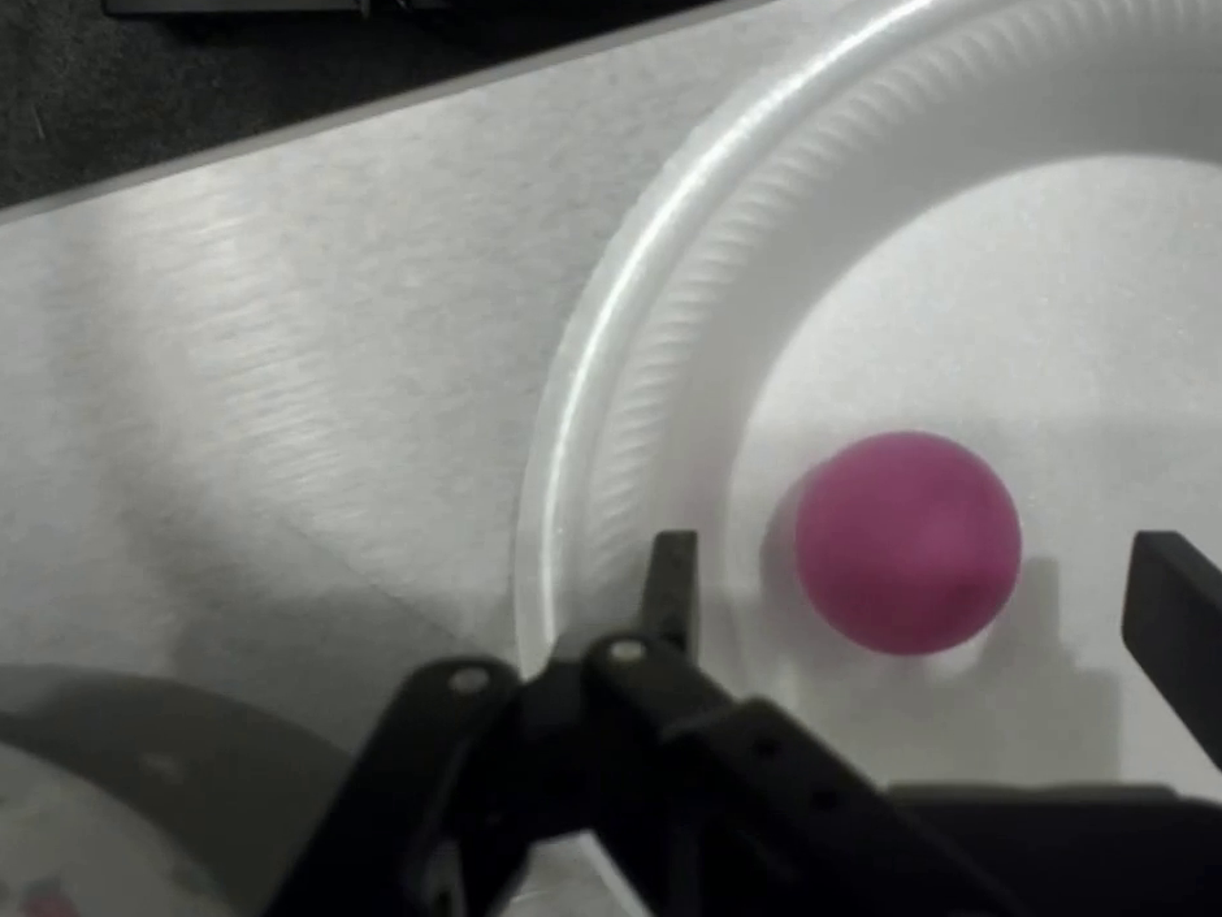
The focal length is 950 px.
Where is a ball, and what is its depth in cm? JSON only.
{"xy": [906, 541], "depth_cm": 17.0}
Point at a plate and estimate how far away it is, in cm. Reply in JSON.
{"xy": [1127, 267], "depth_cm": 18.8}
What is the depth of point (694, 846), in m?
0.100
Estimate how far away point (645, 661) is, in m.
0.118
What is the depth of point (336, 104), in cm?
91.6
